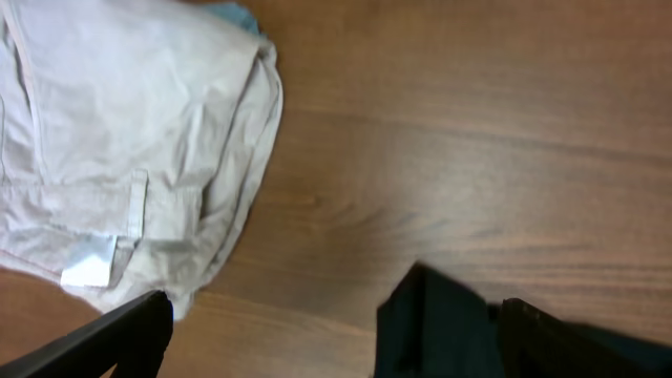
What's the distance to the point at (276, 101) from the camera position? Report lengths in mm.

It's 342 millimetres away.

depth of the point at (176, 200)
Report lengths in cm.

Maybe 28.1 centimetres.

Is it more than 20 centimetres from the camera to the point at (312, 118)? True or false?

true

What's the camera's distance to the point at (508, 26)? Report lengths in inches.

Maybe 13.1 inches.

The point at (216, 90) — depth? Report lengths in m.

0.288 metres, roughly.

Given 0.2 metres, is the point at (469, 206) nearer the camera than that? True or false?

false

